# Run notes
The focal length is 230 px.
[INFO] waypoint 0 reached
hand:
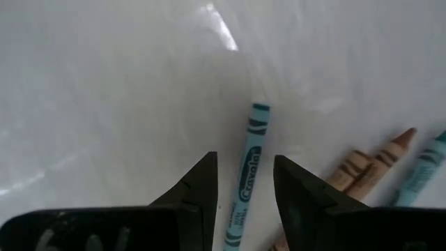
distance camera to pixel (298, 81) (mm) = 115
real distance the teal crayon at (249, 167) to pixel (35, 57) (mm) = 116
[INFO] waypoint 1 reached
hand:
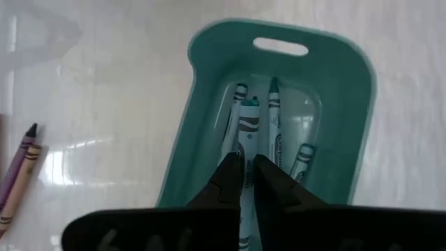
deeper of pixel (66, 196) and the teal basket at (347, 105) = pixel (66, 196)
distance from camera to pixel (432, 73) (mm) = 167
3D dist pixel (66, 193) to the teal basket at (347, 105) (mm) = 243
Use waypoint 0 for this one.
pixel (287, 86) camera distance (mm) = 115
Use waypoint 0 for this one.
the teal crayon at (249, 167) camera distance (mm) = 115
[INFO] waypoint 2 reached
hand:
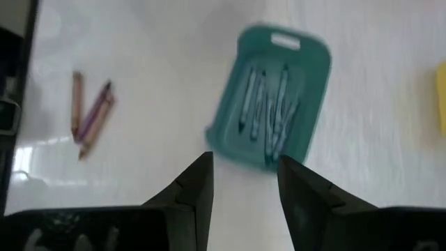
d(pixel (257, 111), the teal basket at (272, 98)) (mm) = 25
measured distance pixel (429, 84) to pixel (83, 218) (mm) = 389
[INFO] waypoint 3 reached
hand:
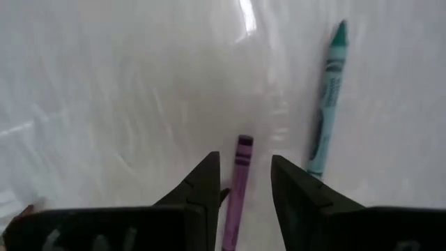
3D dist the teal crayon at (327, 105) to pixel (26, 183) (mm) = 165
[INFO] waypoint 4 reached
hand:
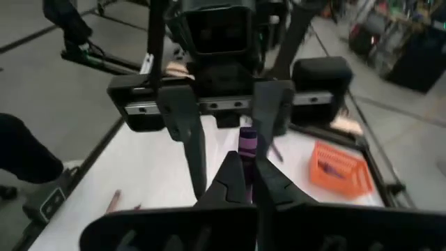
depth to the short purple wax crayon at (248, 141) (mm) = 106
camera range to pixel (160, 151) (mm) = 538
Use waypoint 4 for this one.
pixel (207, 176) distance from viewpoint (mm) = 525
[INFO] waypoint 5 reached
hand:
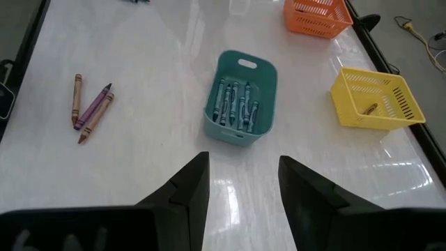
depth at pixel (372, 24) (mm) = 628
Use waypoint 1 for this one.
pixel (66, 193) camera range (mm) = 205
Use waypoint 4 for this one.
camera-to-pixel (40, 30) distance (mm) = 2197
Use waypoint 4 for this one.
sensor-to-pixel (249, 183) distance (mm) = 89
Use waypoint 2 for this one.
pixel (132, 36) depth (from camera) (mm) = 324
